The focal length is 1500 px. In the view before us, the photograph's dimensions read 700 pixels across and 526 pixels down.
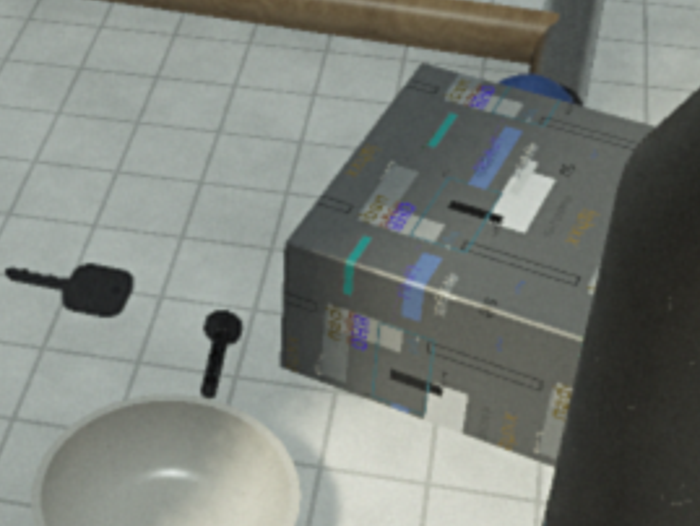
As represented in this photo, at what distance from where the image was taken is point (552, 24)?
681 millimetres

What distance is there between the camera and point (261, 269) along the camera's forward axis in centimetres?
58.3

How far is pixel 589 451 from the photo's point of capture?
263 millimetres

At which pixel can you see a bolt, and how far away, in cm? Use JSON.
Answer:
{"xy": [219, 337], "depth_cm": 53.8}

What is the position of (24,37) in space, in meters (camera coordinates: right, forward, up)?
(-0.154, 0.698, 0.107)

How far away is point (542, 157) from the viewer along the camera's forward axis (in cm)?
54.5

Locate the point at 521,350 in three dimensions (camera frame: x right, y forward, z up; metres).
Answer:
(0.054, 0.488, -0.028)

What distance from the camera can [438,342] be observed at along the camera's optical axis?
1.644ft

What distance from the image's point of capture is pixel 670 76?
27.51 inches

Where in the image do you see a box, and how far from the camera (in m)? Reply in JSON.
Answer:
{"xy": [459, 259], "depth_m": 0.501}

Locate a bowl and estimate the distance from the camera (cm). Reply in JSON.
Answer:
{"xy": [165, 501], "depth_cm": 48.7}

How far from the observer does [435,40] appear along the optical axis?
69.1 cm

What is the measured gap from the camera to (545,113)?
566 mm

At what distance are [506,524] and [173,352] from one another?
0.446ft

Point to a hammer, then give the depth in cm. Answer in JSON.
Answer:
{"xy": [344, 6], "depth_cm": 69.2}
